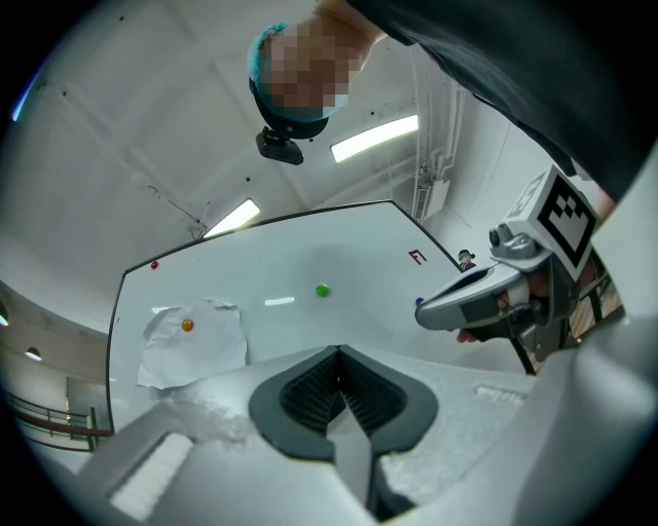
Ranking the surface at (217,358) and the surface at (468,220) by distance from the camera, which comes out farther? the surface at (468,220)
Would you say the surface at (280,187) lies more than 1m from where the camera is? yep
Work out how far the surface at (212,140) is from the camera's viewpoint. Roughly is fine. roughly 1.3m
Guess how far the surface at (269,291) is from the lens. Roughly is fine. roughly 0.4m
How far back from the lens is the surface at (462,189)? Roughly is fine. roughly 2.5m
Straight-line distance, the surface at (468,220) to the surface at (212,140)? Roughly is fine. roughly 4.7m
